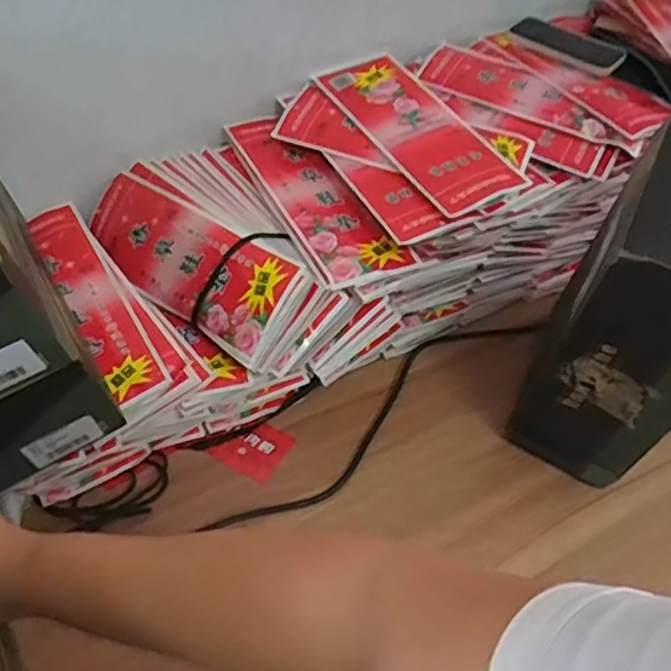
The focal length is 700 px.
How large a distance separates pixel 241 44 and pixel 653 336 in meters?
0.58

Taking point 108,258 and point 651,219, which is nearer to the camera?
point 651,219

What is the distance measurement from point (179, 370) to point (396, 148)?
1.179ft

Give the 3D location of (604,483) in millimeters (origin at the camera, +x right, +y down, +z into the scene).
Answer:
(309, 170, 799)

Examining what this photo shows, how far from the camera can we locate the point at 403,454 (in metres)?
0.79

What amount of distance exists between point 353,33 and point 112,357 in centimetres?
52.4

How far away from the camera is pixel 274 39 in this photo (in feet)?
2.84

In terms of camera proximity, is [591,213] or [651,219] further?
[591,213]

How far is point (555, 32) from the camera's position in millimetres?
979

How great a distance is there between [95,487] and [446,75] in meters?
0.66

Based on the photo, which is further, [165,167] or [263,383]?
[165,167]

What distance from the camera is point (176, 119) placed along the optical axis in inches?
33.64

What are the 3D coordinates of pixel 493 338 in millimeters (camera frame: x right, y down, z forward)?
(211, 4, 930)

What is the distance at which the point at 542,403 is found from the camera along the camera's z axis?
0.75 metres

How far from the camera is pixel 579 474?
806mm

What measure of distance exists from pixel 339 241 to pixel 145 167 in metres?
0.26

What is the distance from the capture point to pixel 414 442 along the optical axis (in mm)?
799

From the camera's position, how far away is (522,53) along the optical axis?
0.97m

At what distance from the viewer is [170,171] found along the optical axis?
858 millimetres

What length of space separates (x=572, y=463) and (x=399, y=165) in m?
0.40

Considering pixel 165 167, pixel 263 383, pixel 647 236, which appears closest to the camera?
pixel 647 236

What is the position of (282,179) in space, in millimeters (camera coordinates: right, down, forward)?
(-62, -184, 822)

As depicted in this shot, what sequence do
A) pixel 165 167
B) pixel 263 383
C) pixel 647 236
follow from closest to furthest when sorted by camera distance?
pixel 647 236 < pixel 263 383 < pixel 165 167
